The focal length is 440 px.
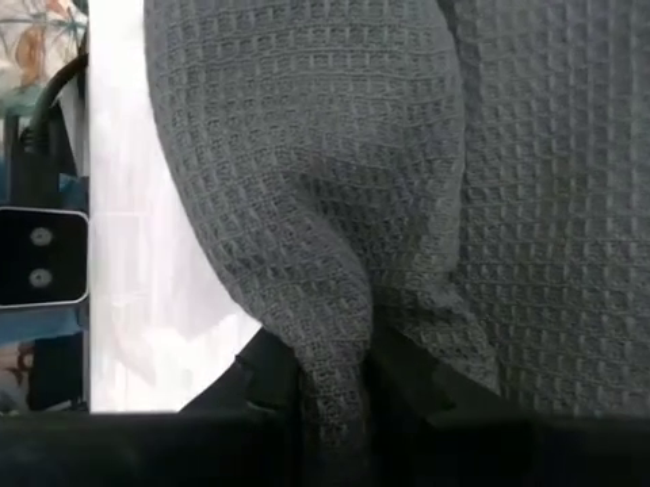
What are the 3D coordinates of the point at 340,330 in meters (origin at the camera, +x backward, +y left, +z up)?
(-0.090, -0.003, -0.018)

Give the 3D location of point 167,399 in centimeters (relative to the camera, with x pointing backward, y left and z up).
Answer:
(-17.0, 6.4, -6.3)

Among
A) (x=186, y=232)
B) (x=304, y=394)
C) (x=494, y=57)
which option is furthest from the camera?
(x=186, y=232)

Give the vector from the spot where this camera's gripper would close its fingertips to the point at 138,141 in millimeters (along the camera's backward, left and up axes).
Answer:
(-66, 78, 62)

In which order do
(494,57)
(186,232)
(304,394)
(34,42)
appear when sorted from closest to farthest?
(304,394) < (494,57) < (186,232) < (34,42)

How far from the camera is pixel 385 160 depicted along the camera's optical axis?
0.344ft

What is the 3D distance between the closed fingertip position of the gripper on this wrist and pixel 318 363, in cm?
2.6

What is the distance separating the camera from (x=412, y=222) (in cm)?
10.8

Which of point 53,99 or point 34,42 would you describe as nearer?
point 53,99

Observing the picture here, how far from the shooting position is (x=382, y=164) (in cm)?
10.5

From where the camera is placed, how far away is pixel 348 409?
0.082 m

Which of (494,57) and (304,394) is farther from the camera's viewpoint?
(494,57)

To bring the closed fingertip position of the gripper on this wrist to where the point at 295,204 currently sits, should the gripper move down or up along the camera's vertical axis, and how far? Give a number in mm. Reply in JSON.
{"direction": "up", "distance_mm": 28}

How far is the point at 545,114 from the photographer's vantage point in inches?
4.20

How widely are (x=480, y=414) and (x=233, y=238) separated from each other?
5.8 cm

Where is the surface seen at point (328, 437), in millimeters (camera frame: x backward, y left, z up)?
(-82, 0, -36)

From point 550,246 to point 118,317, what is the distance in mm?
167

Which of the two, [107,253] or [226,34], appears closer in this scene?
[226,34]

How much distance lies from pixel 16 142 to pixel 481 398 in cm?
21.3

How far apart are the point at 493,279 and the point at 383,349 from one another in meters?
0.044

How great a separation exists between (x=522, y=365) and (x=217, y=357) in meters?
0.099

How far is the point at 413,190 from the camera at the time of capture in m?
0.108

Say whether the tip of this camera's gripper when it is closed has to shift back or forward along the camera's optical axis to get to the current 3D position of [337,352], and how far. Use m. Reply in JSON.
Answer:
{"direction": "back", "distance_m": 0.023}

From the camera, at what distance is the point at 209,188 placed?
9.6cm

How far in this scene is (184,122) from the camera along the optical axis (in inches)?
3.85

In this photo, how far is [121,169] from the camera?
0.182 meters
